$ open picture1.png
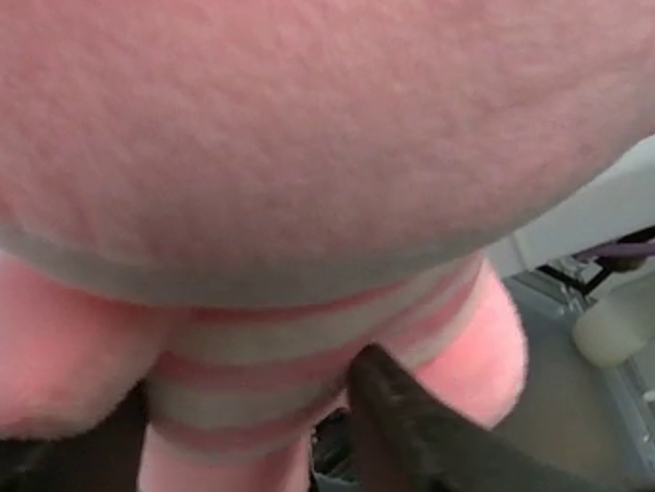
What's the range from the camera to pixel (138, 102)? Around 60 mm.
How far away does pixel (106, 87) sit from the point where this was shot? Around 60 mm.
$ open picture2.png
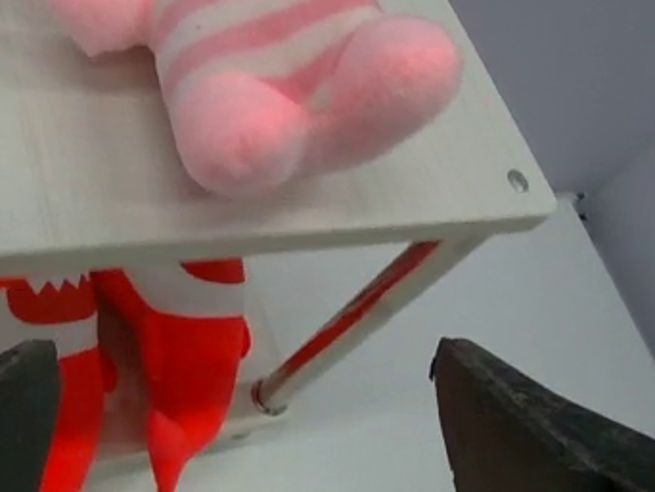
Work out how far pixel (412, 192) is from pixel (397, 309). Around 134 mm.
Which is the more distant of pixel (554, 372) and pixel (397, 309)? Pixel (554, 372).
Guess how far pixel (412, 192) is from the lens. Around 321 mm.
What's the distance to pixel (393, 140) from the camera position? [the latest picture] Around 254 mm.
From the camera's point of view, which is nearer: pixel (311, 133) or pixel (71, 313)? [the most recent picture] Pixel (311, 133).
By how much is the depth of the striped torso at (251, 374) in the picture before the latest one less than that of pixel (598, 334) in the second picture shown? 771 mm.
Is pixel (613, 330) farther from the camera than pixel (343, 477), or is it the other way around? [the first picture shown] Pixel (613, 330).
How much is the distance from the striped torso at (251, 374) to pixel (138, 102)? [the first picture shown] Around 70 mm.
